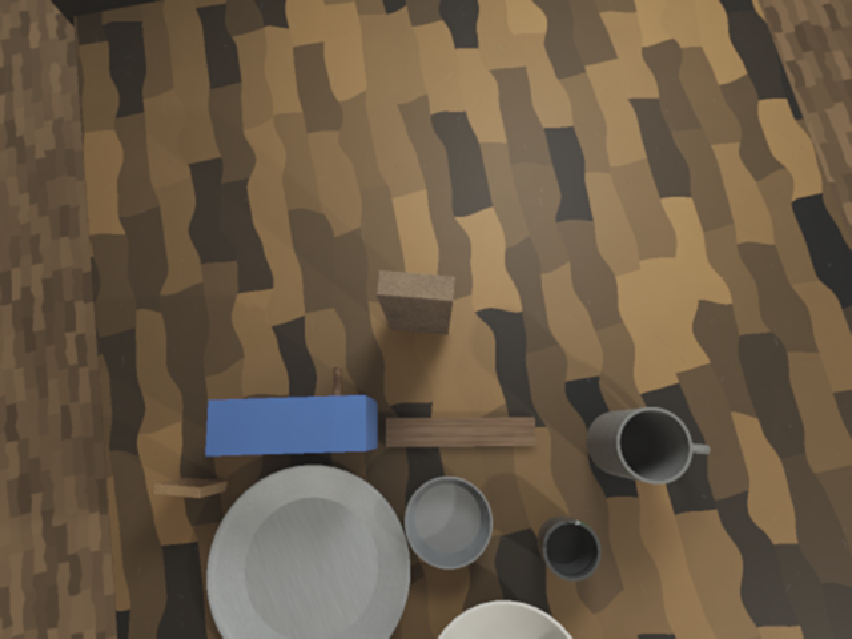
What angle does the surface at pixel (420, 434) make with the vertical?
90 degrees.
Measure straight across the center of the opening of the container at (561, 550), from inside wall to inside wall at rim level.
5.5 centimetres.
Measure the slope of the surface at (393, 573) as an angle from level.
20 degrees.
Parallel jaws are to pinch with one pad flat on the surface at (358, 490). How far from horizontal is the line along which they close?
68 degrees.
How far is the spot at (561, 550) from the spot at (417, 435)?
20.9 centimetres.
